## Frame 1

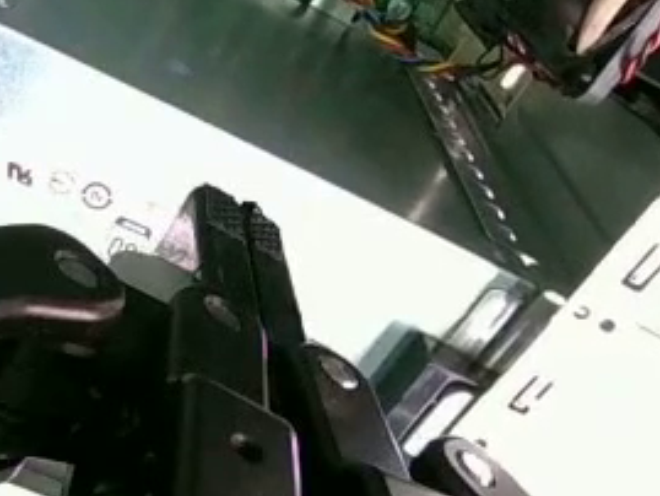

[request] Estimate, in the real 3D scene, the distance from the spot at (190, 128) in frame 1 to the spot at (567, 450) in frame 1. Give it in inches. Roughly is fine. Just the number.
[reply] 13
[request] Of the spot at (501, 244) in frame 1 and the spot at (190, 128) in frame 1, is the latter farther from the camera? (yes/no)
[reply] no
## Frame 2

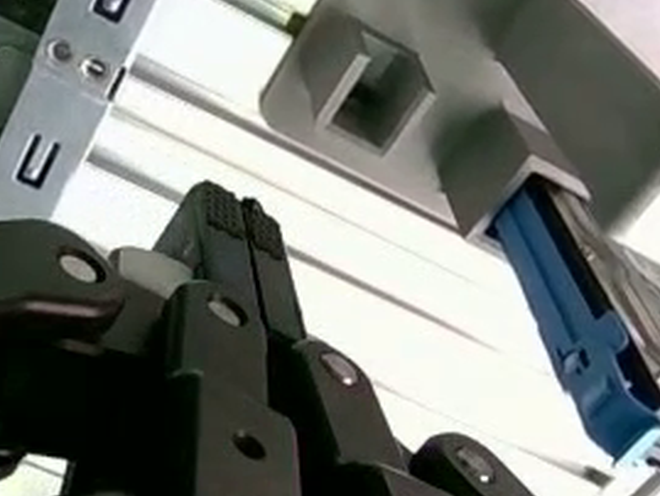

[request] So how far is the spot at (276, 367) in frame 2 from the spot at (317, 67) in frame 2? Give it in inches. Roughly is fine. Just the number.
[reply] 9
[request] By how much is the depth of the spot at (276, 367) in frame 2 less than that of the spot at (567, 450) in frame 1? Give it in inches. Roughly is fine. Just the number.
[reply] 14
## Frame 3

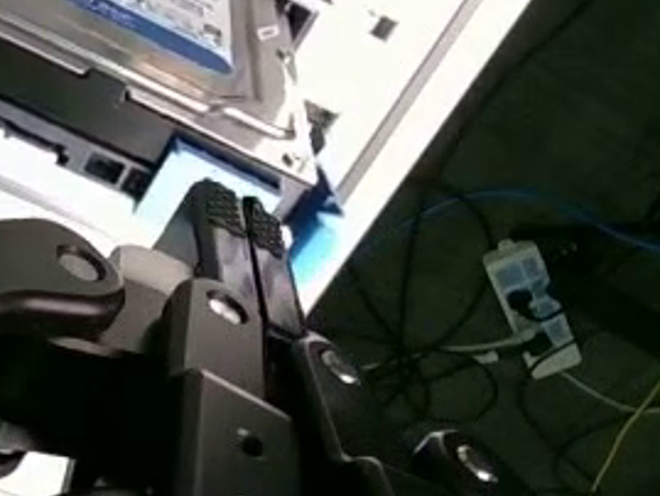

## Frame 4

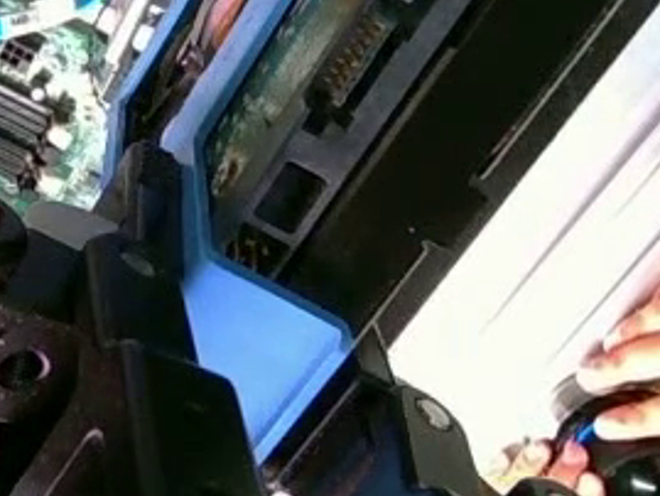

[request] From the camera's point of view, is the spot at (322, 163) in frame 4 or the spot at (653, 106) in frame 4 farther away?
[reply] spot at (653, 106) in frame 4
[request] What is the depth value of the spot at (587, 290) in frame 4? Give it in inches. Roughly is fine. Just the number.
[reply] 19
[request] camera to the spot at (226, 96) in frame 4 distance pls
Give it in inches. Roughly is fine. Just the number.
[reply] 6
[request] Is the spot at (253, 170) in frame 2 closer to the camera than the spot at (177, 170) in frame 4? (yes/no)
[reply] no
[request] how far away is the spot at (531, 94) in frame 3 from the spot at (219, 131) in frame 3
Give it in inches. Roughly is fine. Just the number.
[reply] 45
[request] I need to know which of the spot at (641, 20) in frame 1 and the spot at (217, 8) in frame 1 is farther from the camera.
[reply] spot at (217, 8) in frame 1
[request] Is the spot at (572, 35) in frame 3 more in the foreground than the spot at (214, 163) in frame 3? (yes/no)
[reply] no
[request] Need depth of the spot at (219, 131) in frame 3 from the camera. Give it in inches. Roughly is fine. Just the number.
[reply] 8
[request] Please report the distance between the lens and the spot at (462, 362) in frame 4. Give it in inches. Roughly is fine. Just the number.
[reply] 20
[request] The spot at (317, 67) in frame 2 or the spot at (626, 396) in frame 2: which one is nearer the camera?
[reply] spot at (626, 396) in frame 2
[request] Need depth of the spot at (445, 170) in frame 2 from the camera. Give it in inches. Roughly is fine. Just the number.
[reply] 15
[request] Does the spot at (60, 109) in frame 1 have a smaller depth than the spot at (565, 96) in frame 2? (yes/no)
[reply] yes
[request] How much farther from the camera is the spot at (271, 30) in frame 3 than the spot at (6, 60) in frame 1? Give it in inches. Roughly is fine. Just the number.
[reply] 3
